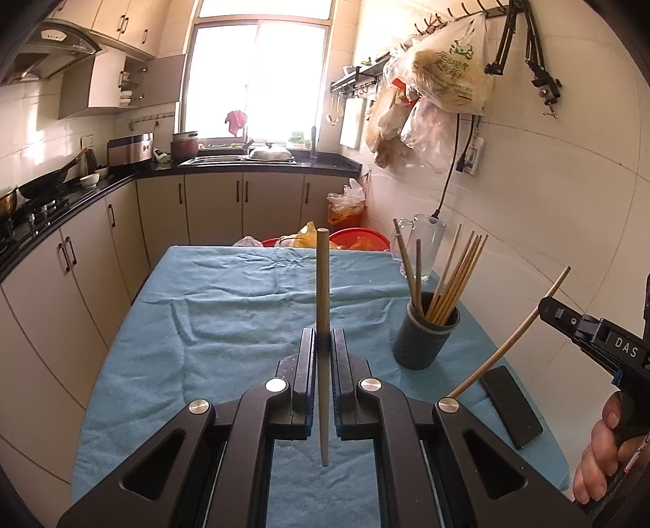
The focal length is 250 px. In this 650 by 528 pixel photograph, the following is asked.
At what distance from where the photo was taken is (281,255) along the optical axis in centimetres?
60.6

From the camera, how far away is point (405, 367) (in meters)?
0.358

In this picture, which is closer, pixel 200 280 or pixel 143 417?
pixel 143 417

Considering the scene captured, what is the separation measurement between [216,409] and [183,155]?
1918 mm

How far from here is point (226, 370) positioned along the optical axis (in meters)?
0.307

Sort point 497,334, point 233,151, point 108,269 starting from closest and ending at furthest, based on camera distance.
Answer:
point 497,334 < point 108,269 < point 233,151

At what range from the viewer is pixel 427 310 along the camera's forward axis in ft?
1.210

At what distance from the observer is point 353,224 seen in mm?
1423

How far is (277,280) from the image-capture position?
516 mm

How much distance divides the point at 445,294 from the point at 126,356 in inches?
19.93

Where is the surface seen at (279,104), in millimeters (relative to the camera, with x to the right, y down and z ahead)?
(-359, -1288, 1694)

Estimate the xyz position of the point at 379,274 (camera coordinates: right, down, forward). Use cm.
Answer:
(13.1, 2.4, 59.5)

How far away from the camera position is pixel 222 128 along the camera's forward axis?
170.3cm

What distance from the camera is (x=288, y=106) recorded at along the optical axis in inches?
67.63

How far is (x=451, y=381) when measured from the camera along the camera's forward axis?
33.5 centimetres

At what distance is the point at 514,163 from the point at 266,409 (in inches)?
27.35

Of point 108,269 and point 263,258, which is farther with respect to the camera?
point 108,269

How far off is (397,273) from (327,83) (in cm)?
176.3

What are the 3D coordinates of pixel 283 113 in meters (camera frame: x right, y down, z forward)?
(-0.331, -1.217, 1.739)

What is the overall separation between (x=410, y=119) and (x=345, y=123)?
108.4cm

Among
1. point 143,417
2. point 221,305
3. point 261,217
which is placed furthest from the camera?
point 261,217

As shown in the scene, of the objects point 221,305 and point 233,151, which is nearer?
point 221,305

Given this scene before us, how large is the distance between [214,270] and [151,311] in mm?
175
